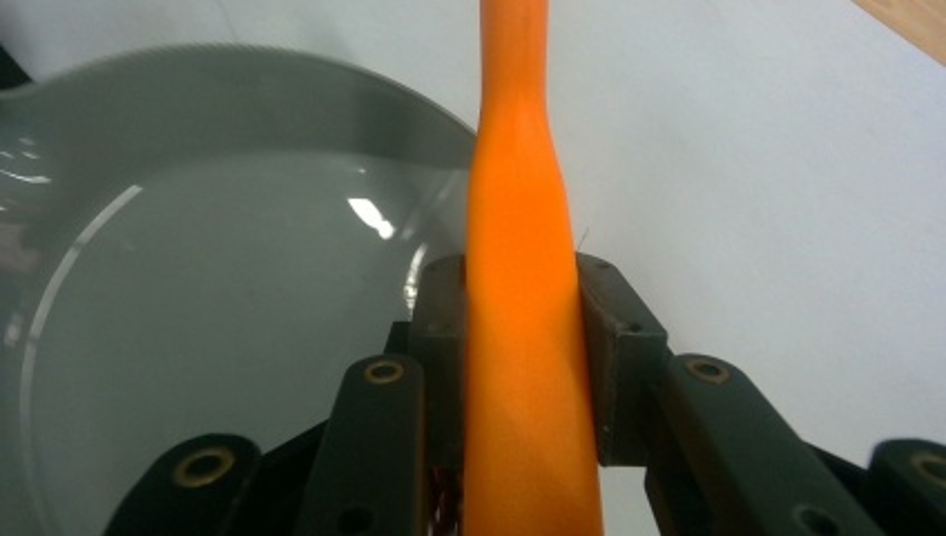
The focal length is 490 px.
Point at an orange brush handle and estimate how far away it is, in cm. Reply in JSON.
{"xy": [529, 474], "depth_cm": 7.4}
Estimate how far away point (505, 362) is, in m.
0.083
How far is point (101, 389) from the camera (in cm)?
14.6
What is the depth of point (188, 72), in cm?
15.8
